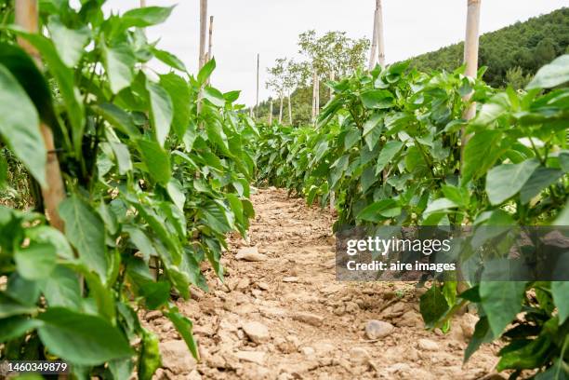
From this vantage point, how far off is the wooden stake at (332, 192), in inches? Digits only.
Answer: 170.6
